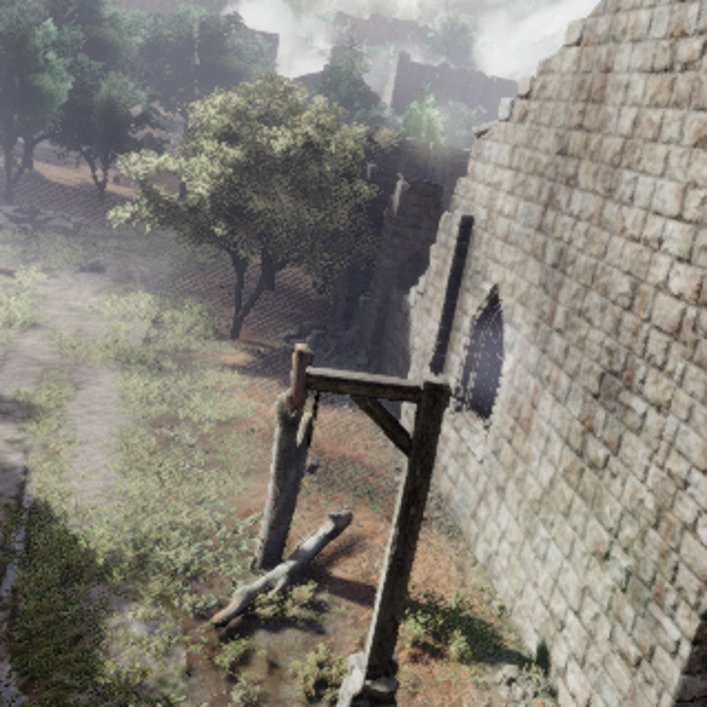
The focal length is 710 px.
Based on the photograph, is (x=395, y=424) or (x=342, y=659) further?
(x=342, y=659)

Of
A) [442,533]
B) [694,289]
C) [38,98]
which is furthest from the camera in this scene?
[38,98]

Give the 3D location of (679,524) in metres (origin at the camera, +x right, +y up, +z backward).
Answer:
(3.64, -1.87, -7.85)

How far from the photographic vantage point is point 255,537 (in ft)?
44.5

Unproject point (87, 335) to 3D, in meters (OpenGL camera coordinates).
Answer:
(-7.45, 0.73, -22.08)

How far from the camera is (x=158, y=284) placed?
93.2 ft

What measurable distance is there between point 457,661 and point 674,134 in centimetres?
817

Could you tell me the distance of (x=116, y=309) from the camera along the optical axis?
23.8 metres

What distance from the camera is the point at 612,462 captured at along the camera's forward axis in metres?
9.68

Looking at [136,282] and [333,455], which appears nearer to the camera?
[333,455]

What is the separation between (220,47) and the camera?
198 feet

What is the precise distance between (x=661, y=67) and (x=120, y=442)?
12.8 meters

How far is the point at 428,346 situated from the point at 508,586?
229 inches

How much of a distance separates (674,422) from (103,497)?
404 inches

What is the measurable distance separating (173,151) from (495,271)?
5878 cm

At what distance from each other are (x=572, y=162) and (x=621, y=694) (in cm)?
757

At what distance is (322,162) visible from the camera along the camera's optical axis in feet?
71.4

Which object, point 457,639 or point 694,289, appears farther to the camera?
point 457,639

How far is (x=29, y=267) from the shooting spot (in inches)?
1103

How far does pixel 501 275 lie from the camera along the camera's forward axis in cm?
1381

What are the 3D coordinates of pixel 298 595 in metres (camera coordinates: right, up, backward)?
(-0.73, -3.58, -12.00)

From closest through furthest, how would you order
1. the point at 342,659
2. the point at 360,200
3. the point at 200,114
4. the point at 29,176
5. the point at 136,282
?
the point at 342,659
the point at 200,114
the point at 360,200
the point at 136,282
the point at 29,176

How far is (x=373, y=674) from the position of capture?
351 inches
